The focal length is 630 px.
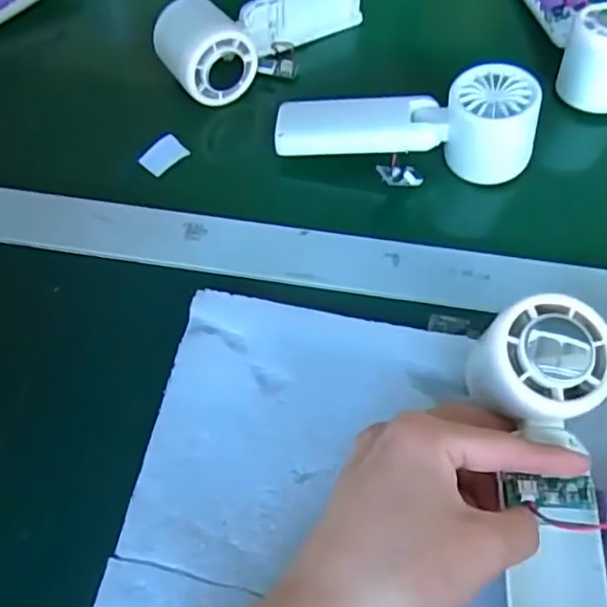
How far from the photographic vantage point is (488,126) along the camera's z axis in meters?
0.38

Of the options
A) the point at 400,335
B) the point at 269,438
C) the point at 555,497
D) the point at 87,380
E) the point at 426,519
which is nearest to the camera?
the point at 426,519

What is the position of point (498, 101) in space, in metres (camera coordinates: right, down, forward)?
(0.118, -0.122, 0.379)

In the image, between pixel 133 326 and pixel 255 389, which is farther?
pixel 133 326

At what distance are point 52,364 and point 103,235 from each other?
131mm

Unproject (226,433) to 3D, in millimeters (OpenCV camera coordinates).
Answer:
(-38, 65, 316)

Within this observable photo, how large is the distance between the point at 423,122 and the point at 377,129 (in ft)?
0.10

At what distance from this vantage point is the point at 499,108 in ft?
1.24

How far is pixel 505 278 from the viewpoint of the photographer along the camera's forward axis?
1.222ft

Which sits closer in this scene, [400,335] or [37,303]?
[400,335]

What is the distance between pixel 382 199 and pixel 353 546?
26.8cm

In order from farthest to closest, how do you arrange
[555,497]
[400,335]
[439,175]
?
1. [439,175]
2. [400,335]
3. [555,497]

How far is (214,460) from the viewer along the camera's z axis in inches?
12.20

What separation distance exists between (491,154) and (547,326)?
0.16m

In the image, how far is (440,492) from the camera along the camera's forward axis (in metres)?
0.24

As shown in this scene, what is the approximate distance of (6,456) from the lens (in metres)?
0.43

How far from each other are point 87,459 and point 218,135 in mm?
267

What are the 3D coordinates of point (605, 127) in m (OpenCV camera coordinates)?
(0.231, -0.135, 0.478)

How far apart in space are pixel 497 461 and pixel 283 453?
0.342ft

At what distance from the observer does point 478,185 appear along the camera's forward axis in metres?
0.42

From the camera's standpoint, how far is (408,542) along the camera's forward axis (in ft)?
0.74

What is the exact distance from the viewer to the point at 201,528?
29.3 cm

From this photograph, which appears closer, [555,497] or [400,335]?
[555,497]
